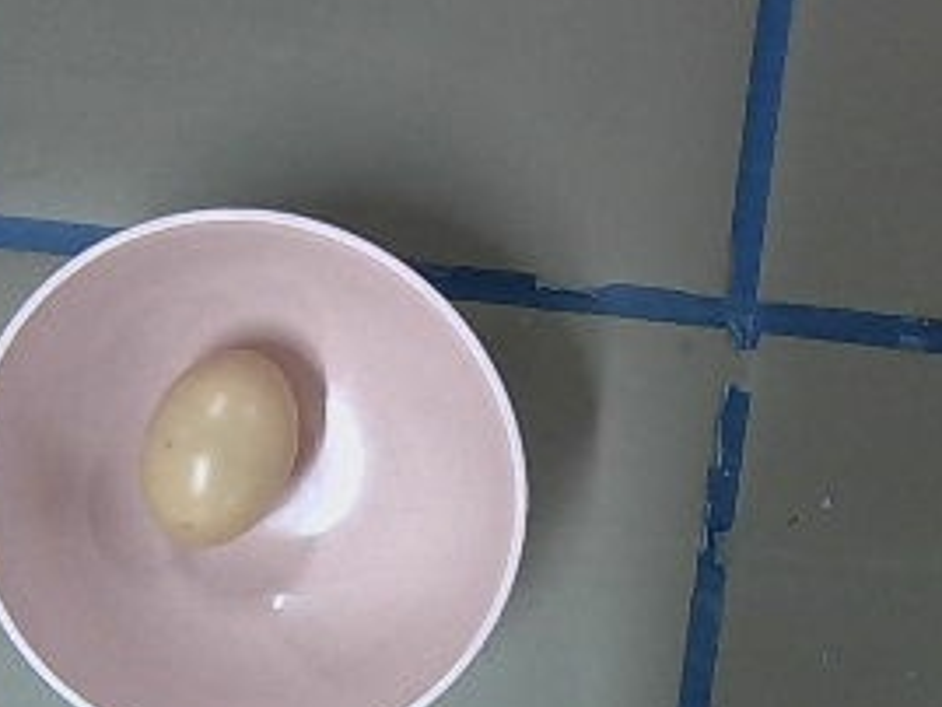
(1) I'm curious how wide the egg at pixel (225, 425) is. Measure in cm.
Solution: Something like 4.6 centimeters.
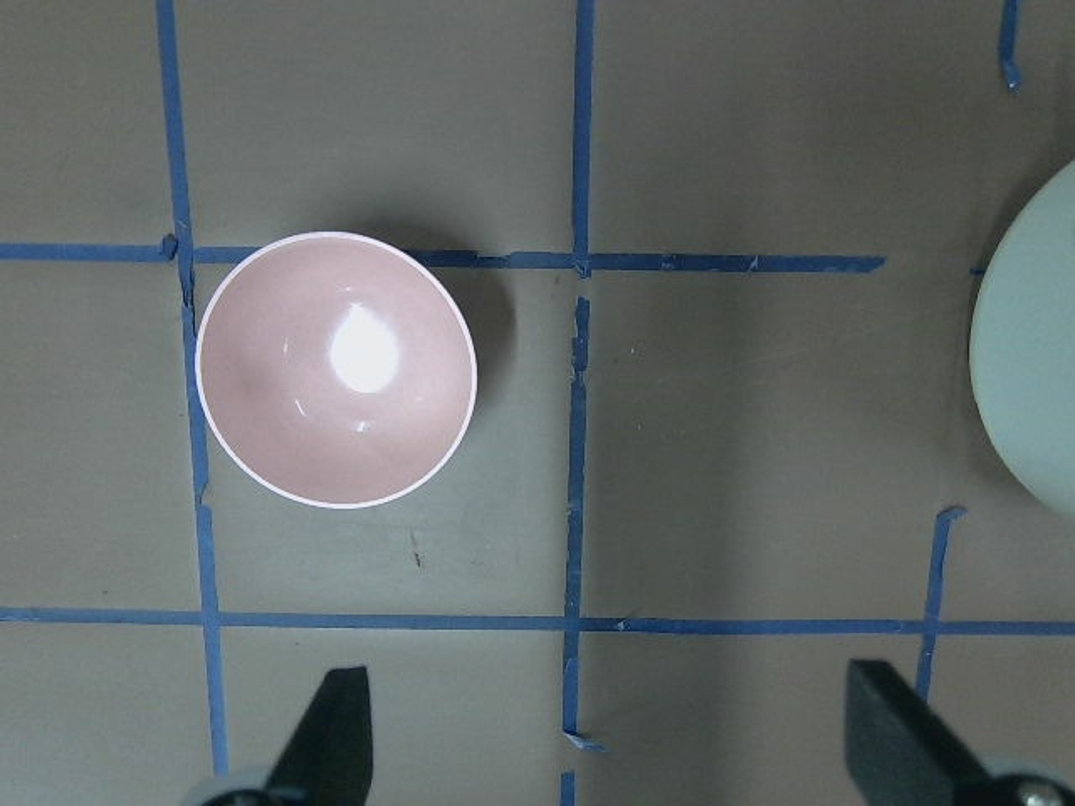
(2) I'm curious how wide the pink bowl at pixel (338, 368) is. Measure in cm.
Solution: Something like 15.0 centimeters.
